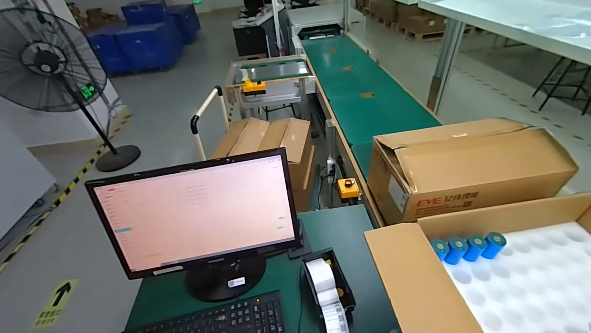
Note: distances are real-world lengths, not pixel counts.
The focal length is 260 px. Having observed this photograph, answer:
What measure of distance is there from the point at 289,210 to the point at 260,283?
26.1cm

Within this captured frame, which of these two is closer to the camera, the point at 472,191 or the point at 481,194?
the point at 472,191

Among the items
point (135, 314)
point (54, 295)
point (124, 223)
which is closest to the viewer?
point (124, 223)

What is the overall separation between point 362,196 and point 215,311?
676 mm

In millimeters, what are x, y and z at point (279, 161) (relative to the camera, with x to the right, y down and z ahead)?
(-44, -13, 690)

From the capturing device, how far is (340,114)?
165.5 centimetres

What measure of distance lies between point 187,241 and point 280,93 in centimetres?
148.3

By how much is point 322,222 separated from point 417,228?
45.2cm

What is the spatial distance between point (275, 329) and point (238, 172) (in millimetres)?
436

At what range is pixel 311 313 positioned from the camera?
74.1 centimetres

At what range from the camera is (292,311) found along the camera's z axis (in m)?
0.730

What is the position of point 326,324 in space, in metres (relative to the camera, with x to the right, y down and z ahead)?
(0.081, 0.408, 0.663)

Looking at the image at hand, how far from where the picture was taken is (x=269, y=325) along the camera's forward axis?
70.4 centimetres

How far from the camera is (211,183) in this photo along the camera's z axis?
0.695 m

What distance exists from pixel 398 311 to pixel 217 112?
1.596 metres

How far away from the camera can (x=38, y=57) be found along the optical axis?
6.284 ft

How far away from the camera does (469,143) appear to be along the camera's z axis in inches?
31.36

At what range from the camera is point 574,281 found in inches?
24.02

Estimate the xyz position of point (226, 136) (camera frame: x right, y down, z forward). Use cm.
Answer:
(-51.0, -22.2, 190.6)

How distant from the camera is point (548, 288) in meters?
0.595

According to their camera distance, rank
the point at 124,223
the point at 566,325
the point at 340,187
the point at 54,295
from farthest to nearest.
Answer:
1. the point at 54,295
2. the point at 340,187
3. the point at 124,223
4. the point at 566,325

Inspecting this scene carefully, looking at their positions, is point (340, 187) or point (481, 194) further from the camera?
point (340, 187)
